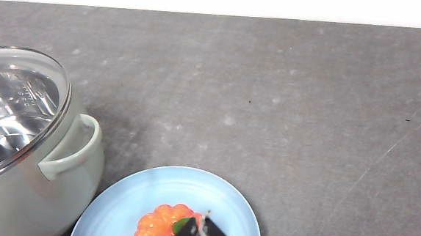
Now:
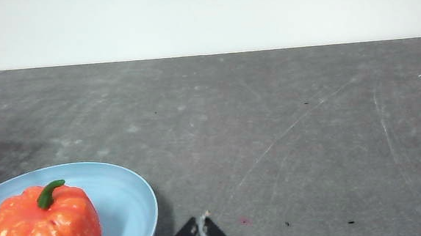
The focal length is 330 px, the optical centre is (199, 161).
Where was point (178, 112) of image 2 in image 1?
[273, 106]
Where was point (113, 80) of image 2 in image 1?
[206, 43]
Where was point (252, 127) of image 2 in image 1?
[348, 143]
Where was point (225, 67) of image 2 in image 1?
[325, 46]
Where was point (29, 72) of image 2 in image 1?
[121, 15]
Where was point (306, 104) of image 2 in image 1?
[407, 121]
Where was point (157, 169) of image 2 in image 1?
[253, 179]
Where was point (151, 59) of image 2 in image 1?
[244, 16]
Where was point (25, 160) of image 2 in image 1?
[134, 140]
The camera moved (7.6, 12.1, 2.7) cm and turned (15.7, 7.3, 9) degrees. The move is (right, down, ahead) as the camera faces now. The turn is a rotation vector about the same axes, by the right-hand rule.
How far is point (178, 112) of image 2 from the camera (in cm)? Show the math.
In image 1: (273, 106)
Lens distortion: small
With the camera's turn undone = (273, 106) rotated by (-15.7, -7.3, -9) degrees = (227, 190)
Parallax in y = 190 - 112 = 78 px
Pixels from centre = 190 - 161 = 29 px
Depth = (focal length * move down - pixels from centre * move ahead) / parallax = (330 * 12.1 - 29 * 2.7) / 78 = (3993 - 78.3) / 78 = 3914.7 / 78 = 50.2 cm
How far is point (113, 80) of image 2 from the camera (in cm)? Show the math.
In image 1: (206, 43)
Lens distortion: small
With the camera's turn undone = (206, 43) rotated by (-15.7, -7.3, -9) degrees = (154, 141)
Parallax in y = 141 - 80 = 61 px
Pixels from centre = 141 - 161 = -20 px
Depth = (focal length * move down - pixels from centre * move ahead) / parallax = (330 * 12.1 - (-20) * 2.7) / 61 = (3993 - (-54)) / 61 = 4047 / 61 = 66.3 cm
